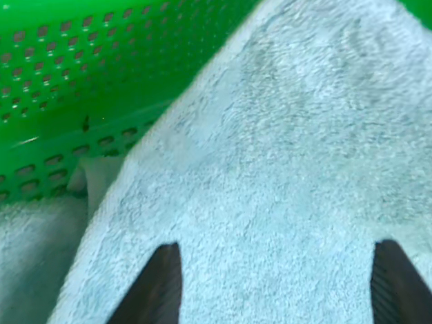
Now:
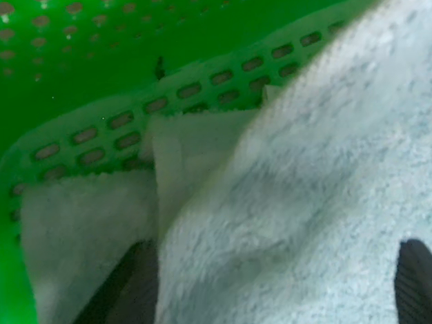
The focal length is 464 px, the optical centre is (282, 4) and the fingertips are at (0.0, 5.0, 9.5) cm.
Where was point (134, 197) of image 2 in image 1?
[66, 214]
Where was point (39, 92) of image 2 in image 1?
[2, 131]
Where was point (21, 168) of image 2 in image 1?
out of view
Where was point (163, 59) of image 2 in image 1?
[89, 117]
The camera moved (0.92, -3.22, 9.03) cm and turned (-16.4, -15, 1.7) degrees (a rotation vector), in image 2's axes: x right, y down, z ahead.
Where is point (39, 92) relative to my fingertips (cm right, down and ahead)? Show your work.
Same point in image 1: (2, 131)
Lens distortion: small
Corrected for the turn = (2, 131) rotated by (16.4, 15, -1.7) degrees = (156, -6)
Shift in x = 156 - 39 = 117 px
Pixels from centre = 156 - 282 = -126 px
Depth = (focal length × move right - pixels from centre × move ahead) / shift = (464 × 0.92 - (-126) × 9.03) / 117 = (426.88 - (-1137.78)) / 117 = 1564.66 / 117 = 13.4 cm
Right of the camera = (x - centre x) × depth / focal length = (39 - 282) × 13.4 / 464 = -7.0 cm
Down from the camera = (y - centre y) × depth / focal length = (92 - 4) × 13.4 / 464 = 2.5 cm
Offset = (right, down, depth) - fingertips = (-7.0, 2.5, 13.4) - (0.0, 5.0, 9.5) = (-7.0, -2.5, 3.9) cm
Between the fingers? no
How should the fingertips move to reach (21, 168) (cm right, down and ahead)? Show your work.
Same point in image 1: out of view, so can't triangulate
Depth ≈ 14.0 cm
Right of the camera ≈ -7.9 cm
Down from the camera ≈ 4.6 cm
Offset = (right, down, depth) - fingertips = (-7.9, 4.6, 14.0) - (0.0, 5.0, 9.5) = (-7.9, -0.4, 4.5) cm
Between the fingers? no
